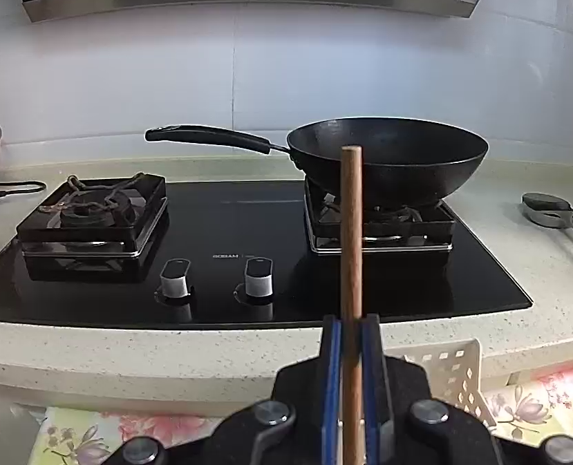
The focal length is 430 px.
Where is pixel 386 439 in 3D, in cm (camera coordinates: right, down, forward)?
(1.7, 3.8, 6.9)

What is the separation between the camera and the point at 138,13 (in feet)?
2.54

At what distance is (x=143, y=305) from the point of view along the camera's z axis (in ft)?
1.64

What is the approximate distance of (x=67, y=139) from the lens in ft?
2.91

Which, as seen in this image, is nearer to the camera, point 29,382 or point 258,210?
point 29,382

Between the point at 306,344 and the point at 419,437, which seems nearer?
the point at 419,437

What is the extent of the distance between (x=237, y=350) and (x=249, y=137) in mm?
302

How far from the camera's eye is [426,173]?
50.2 centimetres

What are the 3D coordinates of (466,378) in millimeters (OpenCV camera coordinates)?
(172, 145, 371)

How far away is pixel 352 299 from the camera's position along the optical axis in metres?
0.12

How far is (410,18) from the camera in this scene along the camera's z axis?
79.9 centimetres

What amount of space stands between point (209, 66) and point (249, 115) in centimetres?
13.9

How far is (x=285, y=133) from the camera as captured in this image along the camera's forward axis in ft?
2.98

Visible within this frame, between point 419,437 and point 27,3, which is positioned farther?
point 27,3

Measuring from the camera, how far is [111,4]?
0.68 m

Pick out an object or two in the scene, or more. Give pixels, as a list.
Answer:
- black wok [388,165]

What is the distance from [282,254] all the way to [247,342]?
0.604 feet

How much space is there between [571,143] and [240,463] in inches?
46.70
